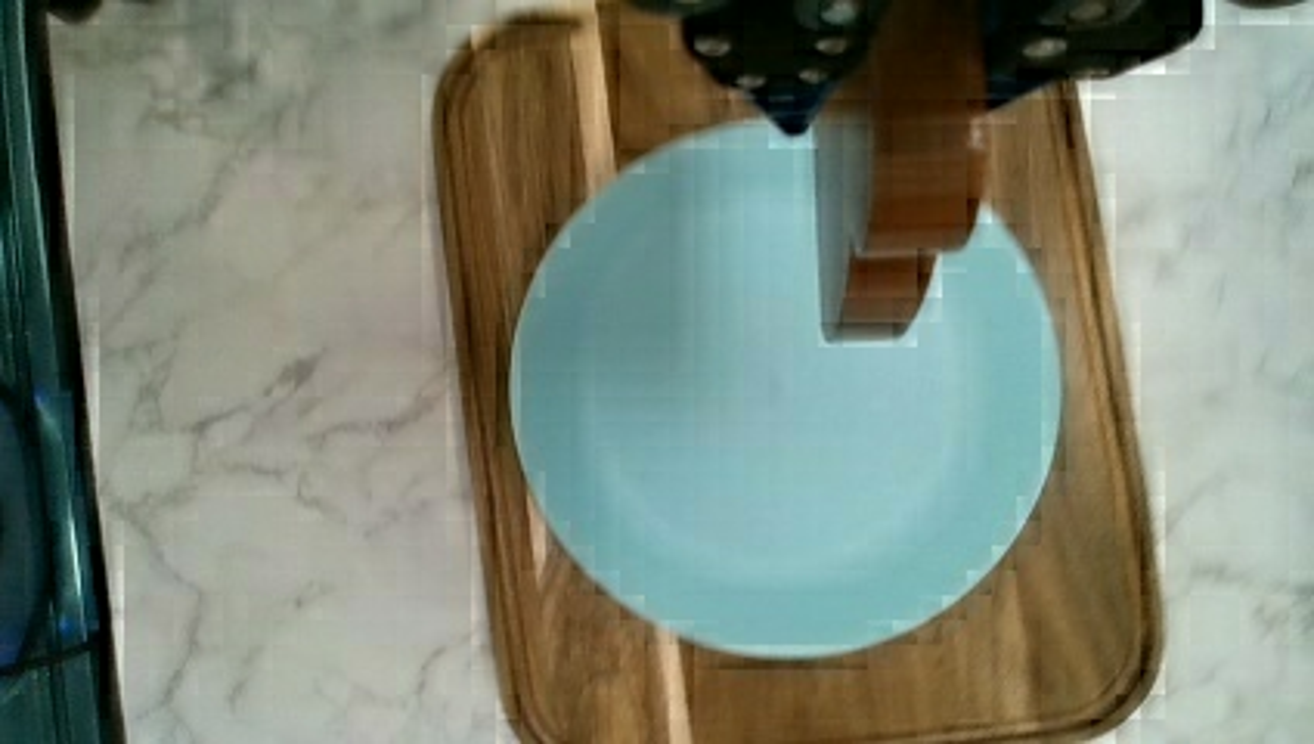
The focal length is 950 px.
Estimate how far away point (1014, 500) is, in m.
0.432
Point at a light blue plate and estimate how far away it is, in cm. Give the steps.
Pixel: (785, 482)
Edge pixels: (529, 302), (1033, 502)
Span in the image = √((1033 − 529)² + (502 − 302)²) = 542 px
Physical span ≈ 24.9 cm
Depth = focal length × physical span ÷ span in the image = 950 × 24.9 ÷ 542 = 43.6 cm
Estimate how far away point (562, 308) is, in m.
0.457
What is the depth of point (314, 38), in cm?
50.6
